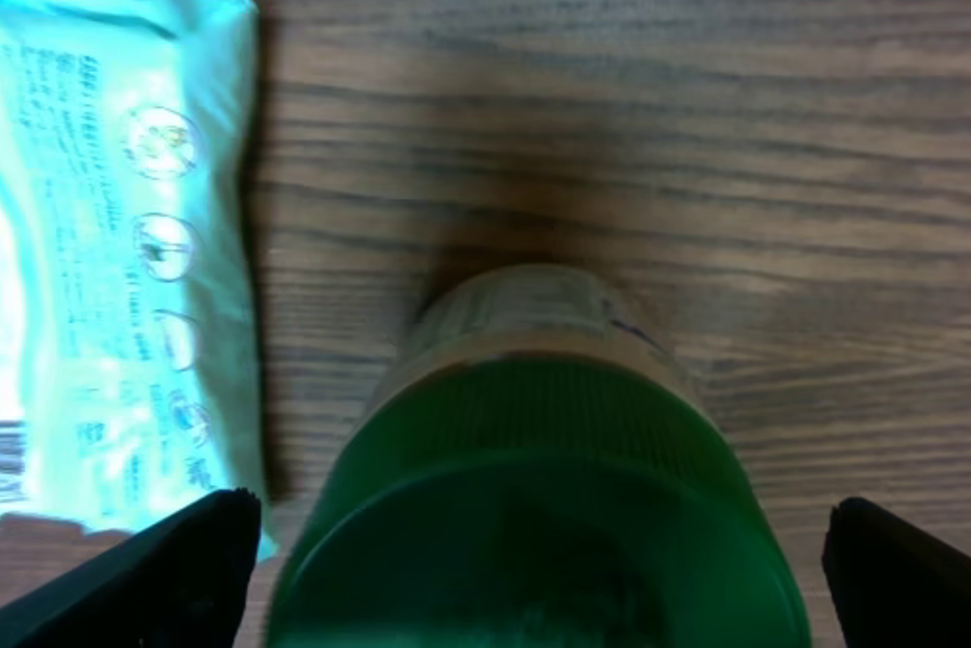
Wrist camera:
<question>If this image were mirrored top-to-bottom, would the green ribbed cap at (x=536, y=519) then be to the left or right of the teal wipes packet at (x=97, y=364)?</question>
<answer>Right.</answer>
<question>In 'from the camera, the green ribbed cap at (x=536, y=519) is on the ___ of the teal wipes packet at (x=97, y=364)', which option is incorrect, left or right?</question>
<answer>Left.</answer>
